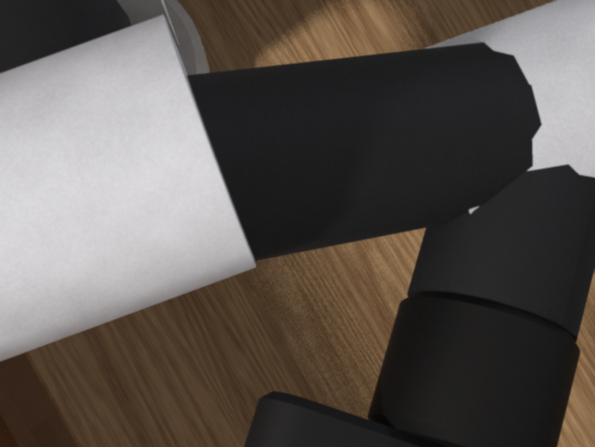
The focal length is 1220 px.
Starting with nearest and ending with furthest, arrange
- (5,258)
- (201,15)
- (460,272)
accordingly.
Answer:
1. (5,258)
2. (460,272)
3. (201,15)

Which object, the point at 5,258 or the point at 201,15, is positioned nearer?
the point at 5,258

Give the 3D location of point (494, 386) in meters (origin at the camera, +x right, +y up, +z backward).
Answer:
(0.057, -0.047, -0.350)

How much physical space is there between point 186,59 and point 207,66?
0.022 metres

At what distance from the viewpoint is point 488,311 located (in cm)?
35.6

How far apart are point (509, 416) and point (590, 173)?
3.13 inches

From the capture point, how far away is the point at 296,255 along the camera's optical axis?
1.832ft

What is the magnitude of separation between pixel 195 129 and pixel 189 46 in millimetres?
247

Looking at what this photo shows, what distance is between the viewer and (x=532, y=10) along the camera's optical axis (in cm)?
39.1

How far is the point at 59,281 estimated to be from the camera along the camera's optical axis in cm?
29.8

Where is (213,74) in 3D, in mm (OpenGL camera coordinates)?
(-23, 41, -336)

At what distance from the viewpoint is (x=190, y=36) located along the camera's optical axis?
20.93 inches

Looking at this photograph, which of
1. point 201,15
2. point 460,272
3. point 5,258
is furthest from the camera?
point 201,15

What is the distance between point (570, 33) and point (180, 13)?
21.3 centimetres

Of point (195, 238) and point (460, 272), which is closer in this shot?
point (195, 238)

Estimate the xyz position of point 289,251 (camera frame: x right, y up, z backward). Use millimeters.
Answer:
(-2, -8, -347)

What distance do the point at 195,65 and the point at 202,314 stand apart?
11.4 cm

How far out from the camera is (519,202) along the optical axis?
36.5cm

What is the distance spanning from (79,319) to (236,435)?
0.827 feet

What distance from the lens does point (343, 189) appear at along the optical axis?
1.101 feet

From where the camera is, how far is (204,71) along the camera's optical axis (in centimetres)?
53.4

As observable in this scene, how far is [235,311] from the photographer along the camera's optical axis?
55.6 cm
